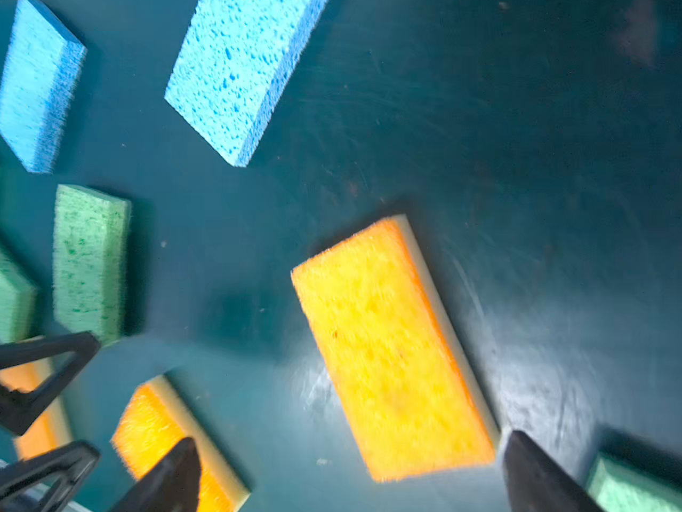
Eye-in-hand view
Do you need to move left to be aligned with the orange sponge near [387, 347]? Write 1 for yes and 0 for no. 0
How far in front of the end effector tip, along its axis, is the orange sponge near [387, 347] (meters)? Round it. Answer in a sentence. The forward offset of the orange sponge near [387, 347] from the gripper's fingertips along the approach axis is 0.08 m.
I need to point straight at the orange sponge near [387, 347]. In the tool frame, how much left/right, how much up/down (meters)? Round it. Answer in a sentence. It's 0.02 m to the right and 0.04 m down in the gripper's frame.
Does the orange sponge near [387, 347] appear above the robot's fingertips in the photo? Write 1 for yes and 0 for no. 1.
